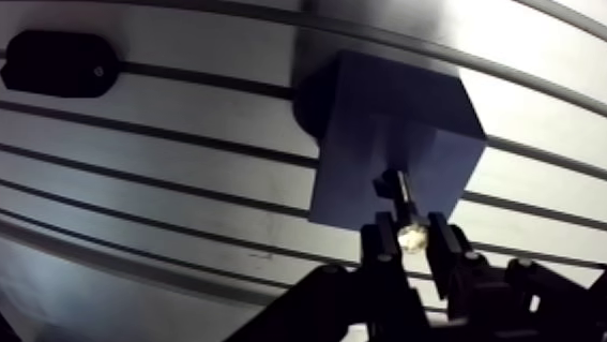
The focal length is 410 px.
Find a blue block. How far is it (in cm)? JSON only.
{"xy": [394, 144], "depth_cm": 18.9}
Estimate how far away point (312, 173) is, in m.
0.294
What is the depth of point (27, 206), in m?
0.343
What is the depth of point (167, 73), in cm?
25.2
